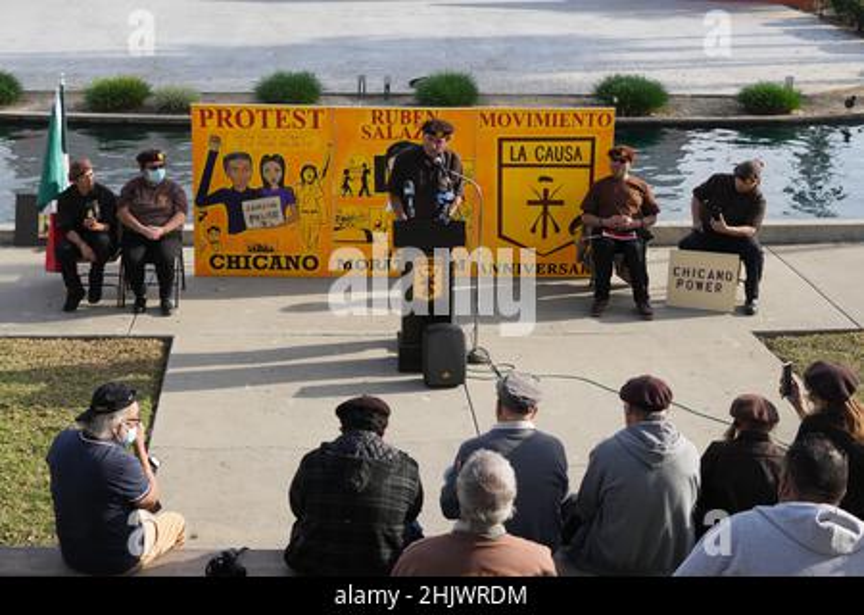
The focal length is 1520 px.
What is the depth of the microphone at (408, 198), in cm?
1146.9
